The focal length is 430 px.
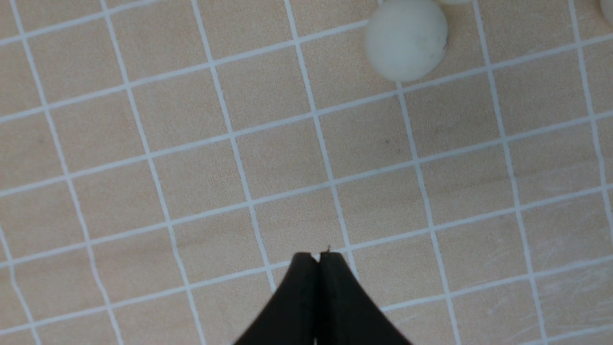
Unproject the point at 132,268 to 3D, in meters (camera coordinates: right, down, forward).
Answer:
(-0.100, 0.051, 0.247)

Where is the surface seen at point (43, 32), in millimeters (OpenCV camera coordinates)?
(-142, -78, 232)

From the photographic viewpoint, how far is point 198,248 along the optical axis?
0.803 feet

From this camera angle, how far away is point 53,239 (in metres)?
0.246

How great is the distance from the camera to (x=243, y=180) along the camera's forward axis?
240 millimetres

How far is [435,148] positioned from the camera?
23.6 centimetres

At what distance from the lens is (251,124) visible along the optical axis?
23.6 centimetres

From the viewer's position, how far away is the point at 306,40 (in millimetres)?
230

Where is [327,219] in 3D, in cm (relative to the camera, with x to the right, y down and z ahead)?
(1.1, 2.3, 24.1)

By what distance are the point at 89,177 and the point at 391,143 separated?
0.549ft

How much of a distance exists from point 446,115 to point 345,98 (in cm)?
5.5

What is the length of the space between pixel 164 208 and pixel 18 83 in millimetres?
103

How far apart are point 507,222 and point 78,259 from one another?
242mm

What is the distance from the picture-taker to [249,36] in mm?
231

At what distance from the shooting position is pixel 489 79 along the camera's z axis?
231 mm

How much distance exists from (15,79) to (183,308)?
15.6 cm

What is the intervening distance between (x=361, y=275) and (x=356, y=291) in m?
0.157

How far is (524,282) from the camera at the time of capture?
24.4 centimetres
